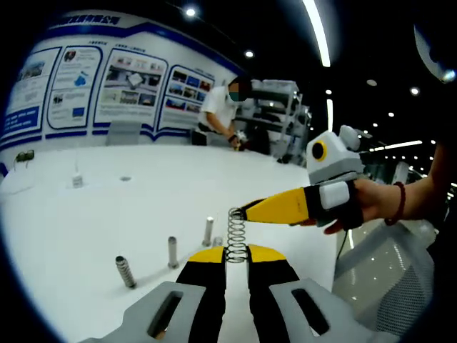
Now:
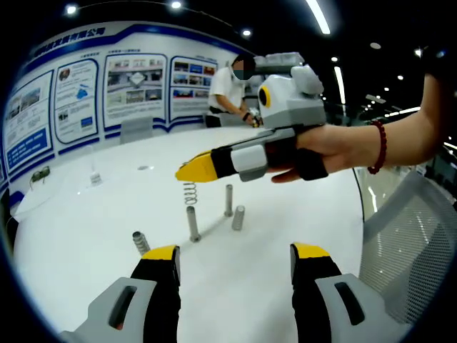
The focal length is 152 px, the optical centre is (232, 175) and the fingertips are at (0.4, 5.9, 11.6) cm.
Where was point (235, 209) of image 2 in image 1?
[214, 239]
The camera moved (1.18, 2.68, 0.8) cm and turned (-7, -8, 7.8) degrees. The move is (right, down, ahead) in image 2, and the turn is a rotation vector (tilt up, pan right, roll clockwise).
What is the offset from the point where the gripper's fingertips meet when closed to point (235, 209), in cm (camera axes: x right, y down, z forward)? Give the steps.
In image 1: (214, 239)
Lens distortion: small
Without the rotation = (214, 239) rotated by (7, 8, -7.8) degrees = (243, 218)
Parallax in y = 218 − 209 = 9 px, too small to triangulate
Estimated depth ≈ 26.9 cm
Right of the camera ≈ 0.7 cm
Down from the camera ≈ 6.1 cm
Offset = (right, down, depth) − fingertips = (0.7, 6.1, 26.9) − (0.4, 5.9, 11.6) = (0.3, 0.2, 15.3) cm
Is that point where the fingertips would close? no
